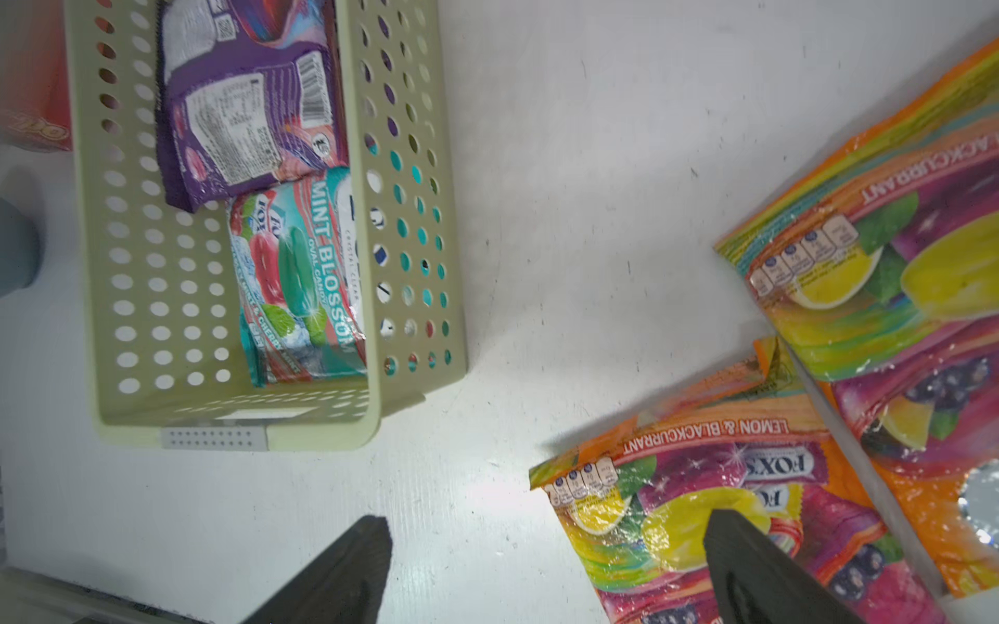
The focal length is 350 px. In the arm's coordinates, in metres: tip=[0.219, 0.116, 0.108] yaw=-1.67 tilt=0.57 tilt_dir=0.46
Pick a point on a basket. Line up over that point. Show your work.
Basket: at (175, 395)
Where the gripper would land: (592, 437)
Error right in the picture ≈ -0.263 m
Error up in the picture ≈ 0.008 m
Picture right, in the arm's axes = (cos(yaw), sin(yaw)) = (cos(-1.67), sin(-1.67)) = (-0.099, -0.995)
Picture up, in the arm's axes = (-sin(yaw), cos(yaw)) = (0.995, -0.099)
Move = error right × picture right + error up × picture up = -0.263 × (-0.099, -0.995) + 0.008 × (0.995, -0.099) = (0.034, 0.261) m
New position = tip + move = (0.219, 0.116) + (0.034, 0.261) = (0.253, 0.377) m
Distance to move = √(0.034² + 0.261²) = 0.263 m
Lined up before the move (within 0.02 m)? 0.263 ≥ 0.02, so no
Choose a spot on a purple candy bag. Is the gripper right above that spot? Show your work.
Purple candy bag: at (251, 107)
Where the gripper would land: (592, 437)
Error right in the picture ≈ -0.192 m
Error up in the picture ≈ 0.169 m
Picture right, in the arm's axes = (cos(yaw), sin(yaw)) = (cos(-1.67), sin(-1.67)) = (-0.099, -0.995)
Picture up, in the arm's axes = (-sin(yaw), cos(yaw)) = (0.995, -0.099)
Move = error right × picture right + error up × picture up = -0.192 × (-0.099, -0.995) + 0.169 × (0.995, -0.099) = (0.187, 0.174) m
New position = tip + move = (0.219, 0.116) + (0.187, 0.174) = (0.406, 0.290) m
Distance to move = √(0.187² + 0.174²) = 0.255 m
Lined up (within 0.02 m)? 0.255 ≥ 0.02, so no
